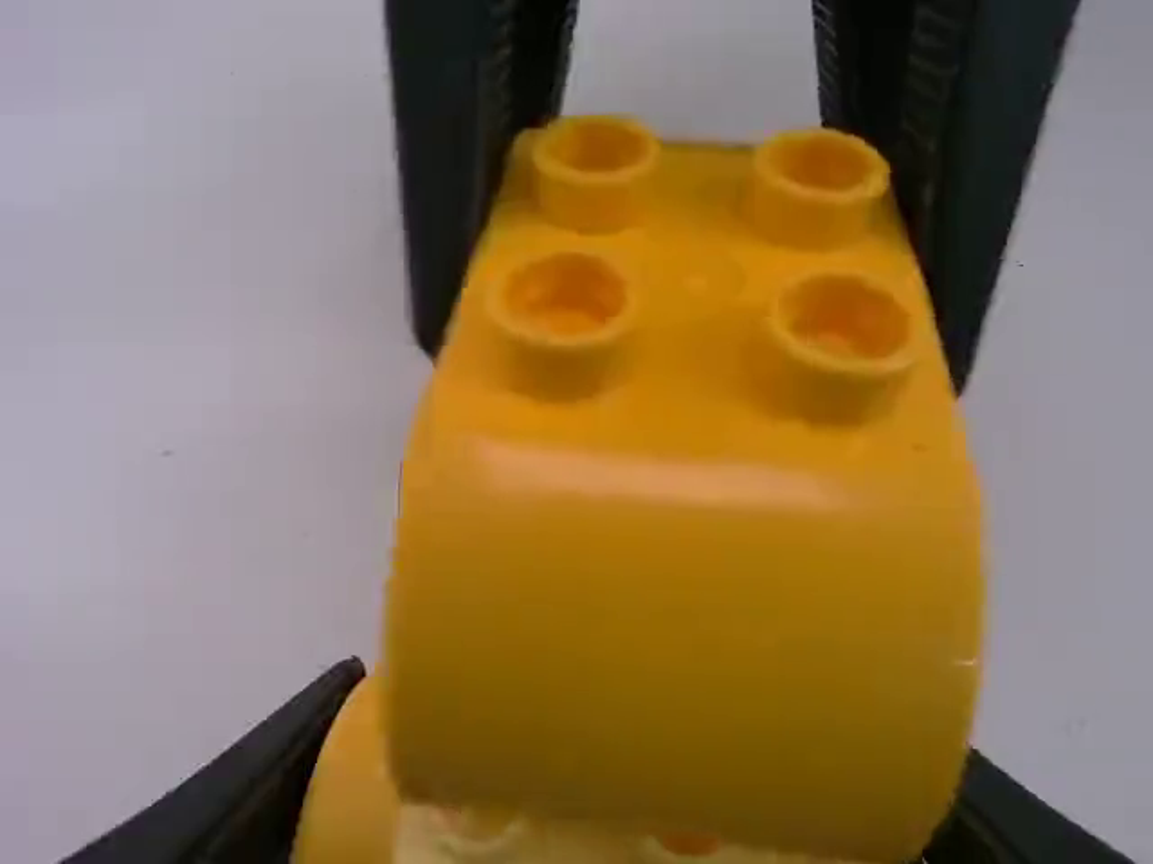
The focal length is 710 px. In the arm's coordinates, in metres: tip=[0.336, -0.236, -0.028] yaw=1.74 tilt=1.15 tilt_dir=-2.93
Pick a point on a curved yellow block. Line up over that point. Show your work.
Curved yellow block: at (685, 632)
Spot straight below the gripper: (595, 693)
Error right in the image ≈ 0.011 m
Error up in the image ≈ -0.017 m (measured parallel to the ground, though from here the point appears above the landing spot)
Image right, in the arm's axes = (cos(yaw), sin(yaw)) = (cos(1.74), sin(1.74)) = (-0.168, 0.986)
Image up, in the arm's axes = (-sin(yaw), cos(yaw)) = (-0.986, -0.168)
Move = error right × image right + error up × image up = 0.011 × (-0.168, 0.986) + (-0.017) × (-0.986, -0.168) = (0.015, 0.014) m
Target = tip + move = (0.336, -0.236) + (0.015, 0.014) = (0.351, -0.222) m
Length of the move = √(0.015² + 0.014²) = 0.021 m
Lined up already (within 0.02 m)? 0.021 ≥ 0.02, so no
